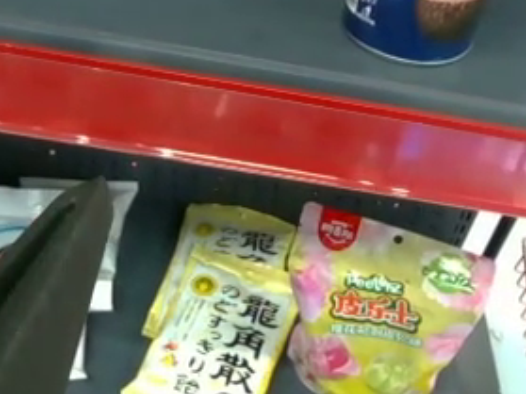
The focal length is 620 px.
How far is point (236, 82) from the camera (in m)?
0.271
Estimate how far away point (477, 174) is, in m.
0.283
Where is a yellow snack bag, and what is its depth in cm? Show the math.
Location: (215, 351)
Endpoints: (167, 322), (277, 362)
Size in the image = √((277 - 167)² + (362 - 322)²) = 117 px
Actual size ≈ 11.7 cm
Distance = focal length · actual size / size in the image = 620 · 11.7 / 117 = 62.0 cm
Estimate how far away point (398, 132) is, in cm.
27.5
